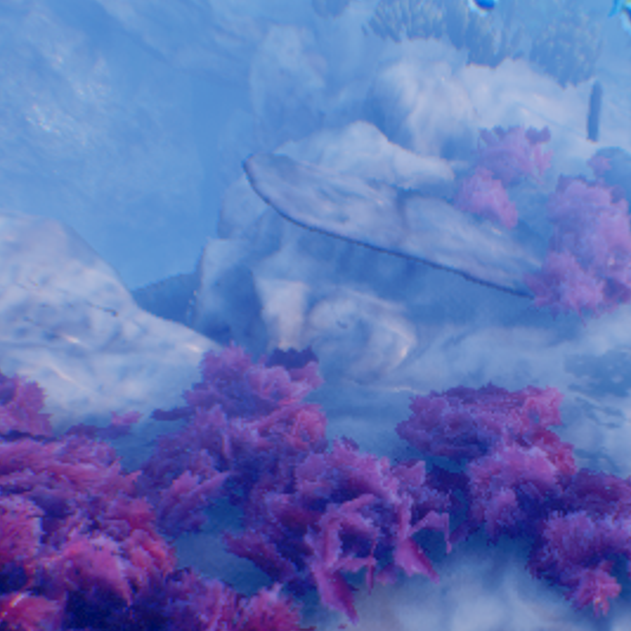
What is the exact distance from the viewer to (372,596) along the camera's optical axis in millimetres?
5268

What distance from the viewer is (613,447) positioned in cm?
674

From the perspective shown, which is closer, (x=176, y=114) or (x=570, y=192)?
(x=570, y=192)

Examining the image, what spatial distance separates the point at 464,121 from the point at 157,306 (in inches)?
232

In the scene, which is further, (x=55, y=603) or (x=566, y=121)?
(x=566, y=121)

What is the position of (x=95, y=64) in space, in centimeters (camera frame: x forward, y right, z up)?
(1720, -408, 468)

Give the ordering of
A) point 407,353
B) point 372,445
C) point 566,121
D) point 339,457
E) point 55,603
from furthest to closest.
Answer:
point 566,121
point 407,353
point 372,445
point 339,457
point 55,603

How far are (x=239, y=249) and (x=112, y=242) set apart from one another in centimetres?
796

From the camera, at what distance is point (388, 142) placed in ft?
43.0

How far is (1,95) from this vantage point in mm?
16532

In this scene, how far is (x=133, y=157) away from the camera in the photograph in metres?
17.6

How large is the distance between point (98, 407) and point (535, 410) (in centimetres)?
450

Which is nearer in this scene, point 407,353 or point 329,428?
point 329,428

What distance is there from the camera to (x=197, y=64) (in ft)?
53.5

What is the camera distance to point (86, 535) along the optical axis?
196 inches

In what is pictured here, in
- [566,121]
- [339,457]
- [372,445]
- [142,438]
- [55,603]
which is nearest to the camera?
[55,603]

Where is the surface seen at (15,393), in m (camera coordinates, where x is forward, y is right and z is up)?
(7.83, -2.78, -0.82)

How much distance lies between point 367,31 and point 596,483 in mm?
11481

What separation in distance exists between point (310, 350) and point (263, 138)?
7.44 m

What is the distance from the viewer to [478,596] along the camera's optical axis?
16.7ft

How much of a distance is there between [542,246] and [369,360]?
3.53 meters

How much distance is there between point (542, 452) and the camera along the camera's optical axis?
5.68 meters

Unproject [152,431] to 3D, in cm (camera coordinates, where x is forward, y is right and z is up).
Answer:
(811, -162, -124)
